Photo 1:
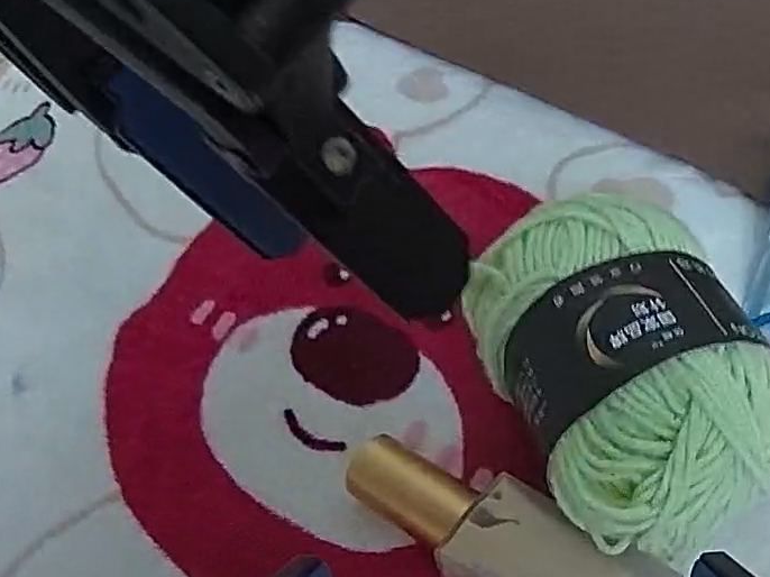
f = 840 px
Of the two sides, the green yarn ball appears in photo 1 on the right.
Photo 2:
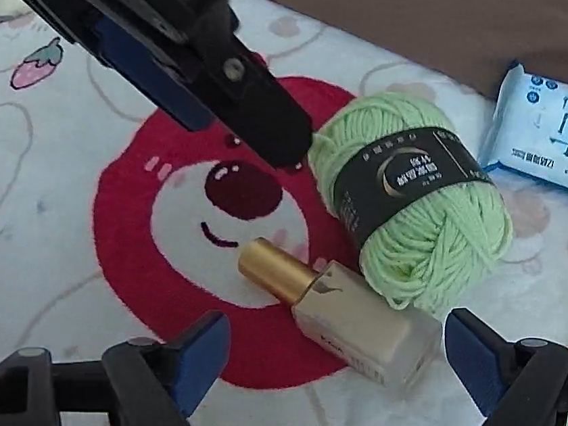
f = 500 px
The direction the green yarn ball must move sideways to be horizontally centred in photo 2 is left.
